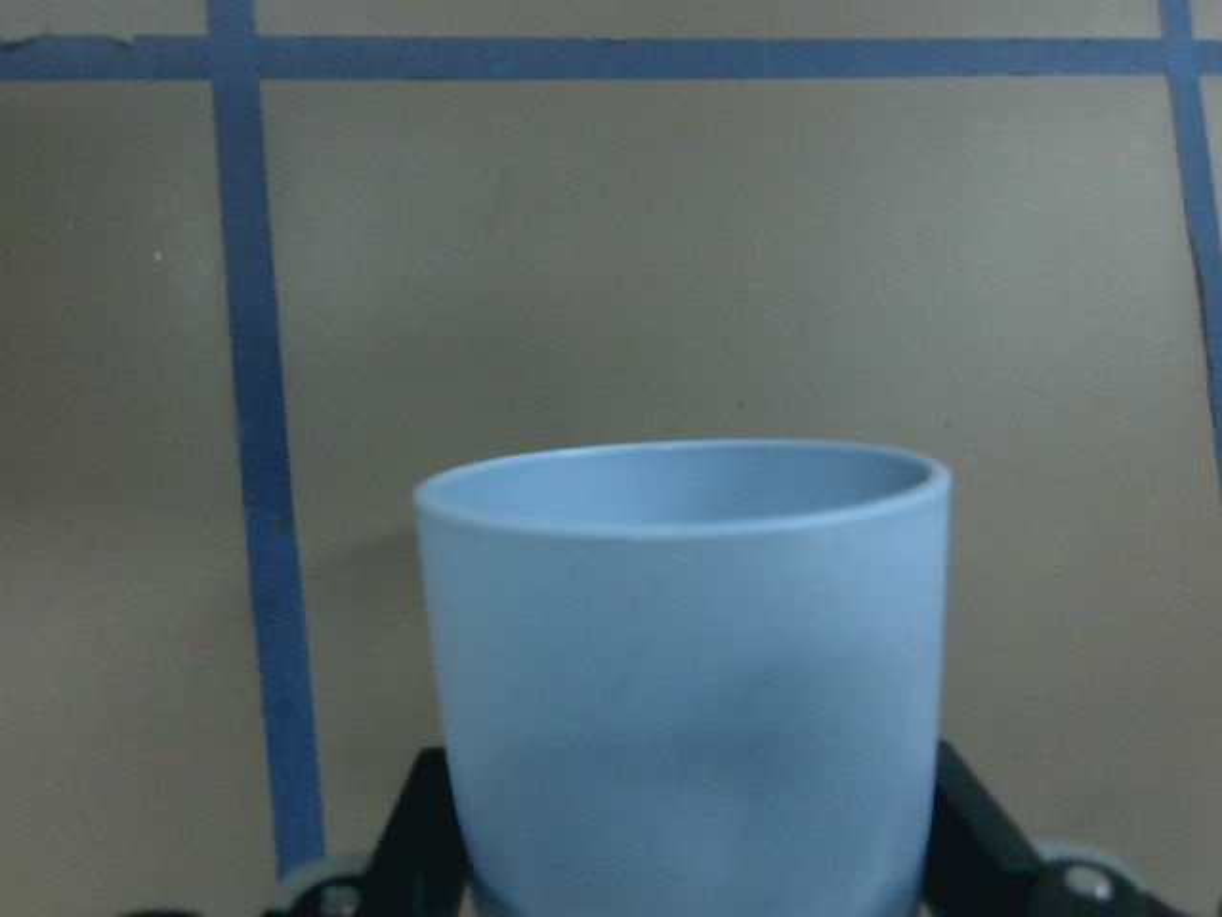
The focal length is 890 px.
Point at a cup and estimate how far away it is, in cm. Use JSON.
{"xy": [684, 635], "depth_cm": 11.7}
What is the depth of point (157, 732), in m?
0.183
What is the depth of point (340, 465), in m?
0.194
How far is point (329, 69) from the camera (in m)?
0.198
